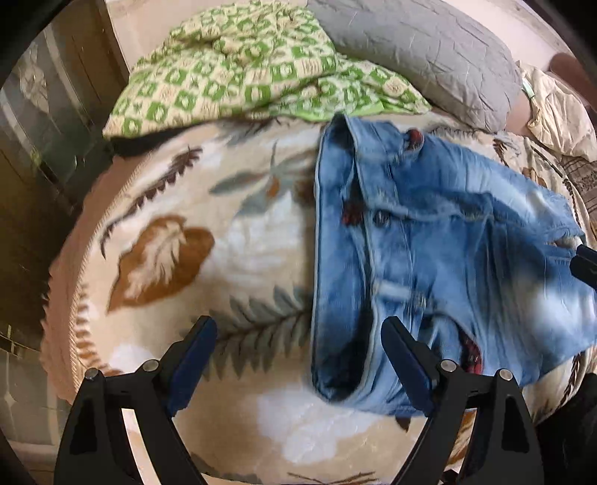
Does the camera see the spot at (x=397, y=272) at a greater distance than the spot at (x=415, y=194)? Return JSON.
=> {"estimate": false}
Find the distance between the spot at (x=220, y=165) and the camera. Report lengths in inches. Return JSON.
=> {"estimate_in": 11.9}
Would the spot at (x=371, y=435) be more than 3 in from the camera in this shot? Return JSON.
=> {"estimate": true}
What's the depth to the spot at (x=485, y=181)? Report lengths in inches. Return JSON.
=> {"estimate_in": 9.5}
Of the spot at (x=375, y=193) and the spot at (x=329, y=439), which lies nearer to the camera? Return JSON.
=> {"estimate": "spot at (x=329, y=439)"}
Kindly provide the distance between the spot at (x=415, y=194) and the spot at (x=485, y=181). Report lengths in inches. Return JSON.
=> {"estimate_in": 6.2}
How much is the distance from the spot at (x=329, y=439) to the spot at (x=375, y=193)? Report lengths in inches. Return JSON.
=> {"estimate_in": 9.2}
